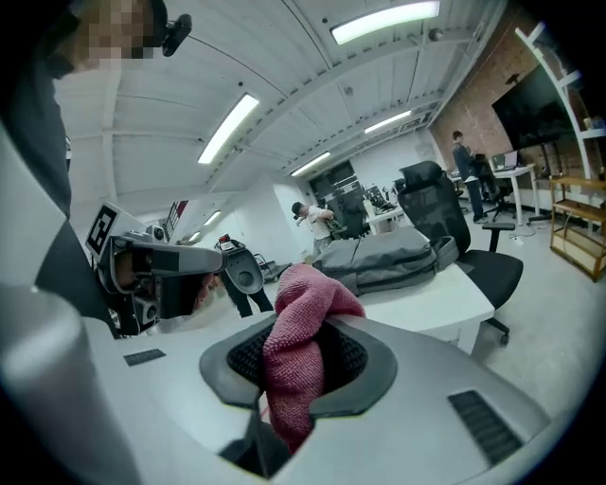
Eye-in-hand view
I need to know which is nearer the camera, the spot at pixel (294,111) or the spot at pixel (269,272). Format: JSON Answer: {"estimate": "spot at pixel (294,111)"}
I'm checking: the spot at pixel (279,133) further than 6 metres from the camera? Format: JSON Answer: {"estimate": false}
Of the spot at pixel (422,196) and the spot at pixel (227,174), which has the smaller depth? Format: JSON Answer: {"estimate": "spot at pixel (422,196)"}
